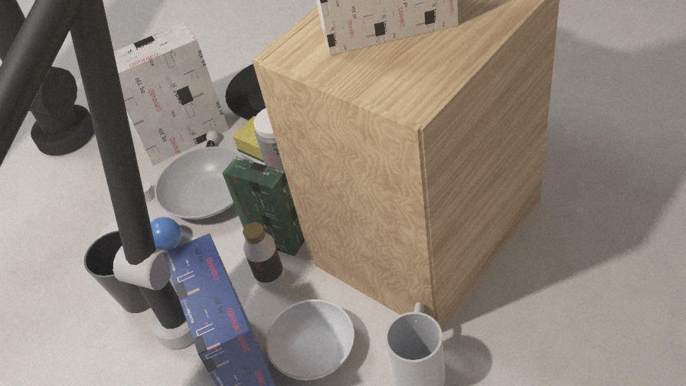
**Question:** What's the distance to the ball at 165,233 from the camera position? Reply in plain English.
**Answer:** The range from the camera to the ball at 165,233 is 112.3cm.

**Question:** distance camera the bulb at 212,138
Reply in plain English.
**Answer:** The scene depth at the bulb at 212,138 is 130.3cm.

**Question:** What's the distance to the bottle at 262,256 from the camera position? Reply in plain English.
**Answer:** The depth of the bottle at 262,256 is 102.6cm.

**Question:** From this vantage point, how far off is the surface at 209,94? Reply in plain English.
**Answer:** In this image, the depth of the surface at 209,94 is roughly 127.0cm.

